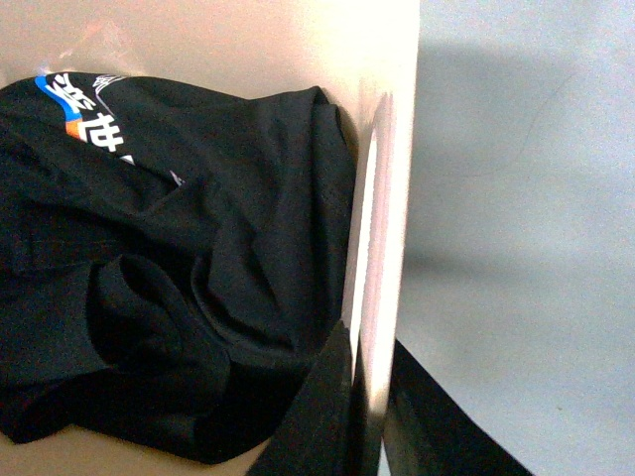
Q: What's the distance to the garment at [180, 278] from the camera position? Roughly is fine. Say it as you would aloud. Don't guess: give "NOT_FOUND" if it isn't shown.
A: Twenty-seven centimetres
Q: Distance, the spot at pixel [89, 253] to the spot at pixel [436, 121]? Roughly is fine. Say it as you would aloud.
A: Twenty-seven centimetres
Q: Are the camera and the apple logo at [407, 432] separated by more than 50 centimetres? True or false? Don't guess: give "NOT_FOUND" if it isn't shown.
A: NOT_FOUND
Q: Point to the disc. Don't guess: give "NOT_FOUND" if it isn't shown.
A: NOT_FOUND
